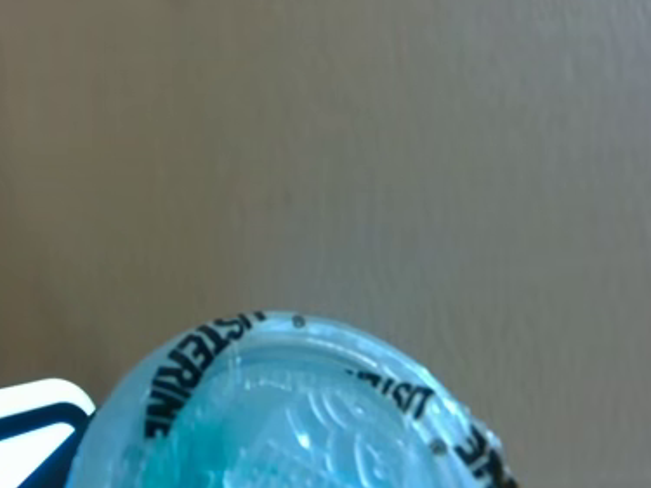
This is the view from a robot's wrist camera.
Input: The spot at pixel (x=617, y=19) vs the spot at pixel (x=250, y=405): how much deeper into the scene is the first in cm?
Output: About 18.0 cm.
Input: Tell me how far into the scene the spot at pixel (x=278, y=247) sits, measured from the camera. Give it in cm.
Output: The spot at pixel (x=278, y=247) sits about 25.1 cm away.
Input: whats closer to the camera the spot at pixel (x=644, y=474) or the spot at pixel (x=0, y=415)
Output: The spot at pixel (x=0, y=415) is nearer the lens.
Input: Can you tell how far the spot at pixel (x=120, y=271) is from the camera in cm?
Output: The camera is 25.0 cm from the spot at pixel (x=120, y=271).
